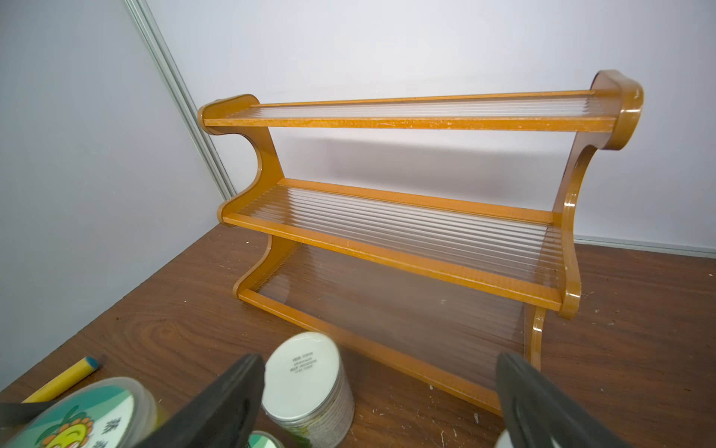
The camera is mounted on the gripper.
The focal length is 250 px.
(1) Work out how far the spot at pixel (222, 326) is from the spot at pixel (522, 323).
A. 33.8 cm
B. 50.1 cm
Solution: B
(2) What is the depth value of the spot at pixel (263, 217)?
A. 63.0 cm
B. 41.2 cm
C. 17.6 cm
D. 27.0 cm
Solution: B
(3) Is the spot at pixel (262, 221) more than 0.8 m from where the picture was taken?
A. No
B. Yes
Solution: A
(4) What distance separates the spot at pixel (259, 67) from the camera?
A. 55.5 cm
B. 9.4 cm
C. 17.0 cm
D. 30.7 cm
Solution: A
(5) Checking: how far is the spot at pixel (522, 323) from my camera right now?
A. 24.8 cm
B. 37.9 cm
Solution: B
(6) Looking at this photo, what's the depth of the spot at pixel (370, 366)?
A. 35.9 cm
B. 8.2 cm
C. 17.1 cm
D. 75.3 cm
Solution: A
